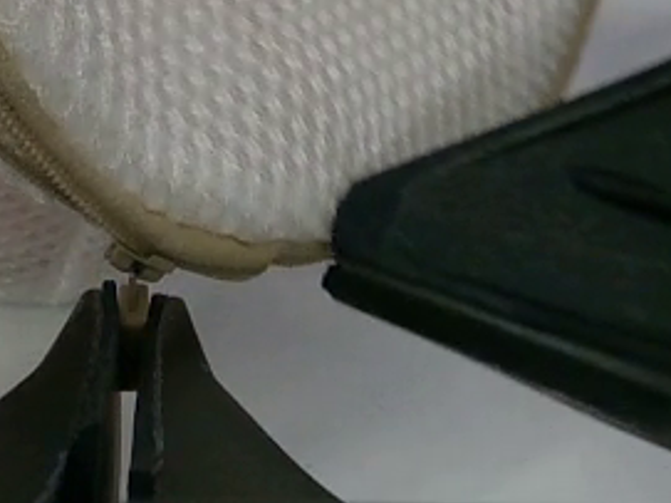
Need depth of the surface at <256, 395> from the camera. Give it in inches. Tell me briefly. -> 10.6 in, roughly.
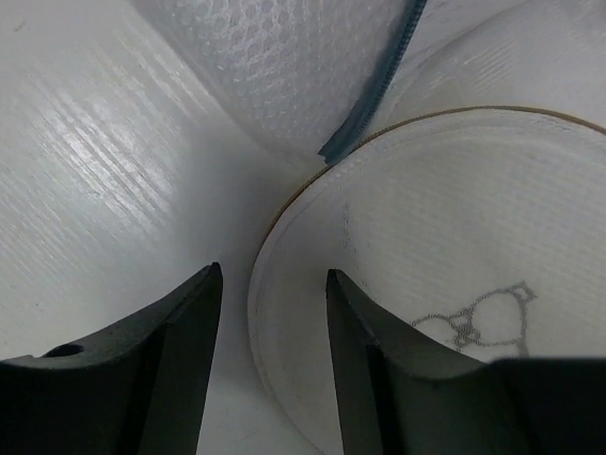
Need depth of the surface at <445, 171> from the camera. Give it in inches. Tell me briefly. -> 5.4 in, roughly.
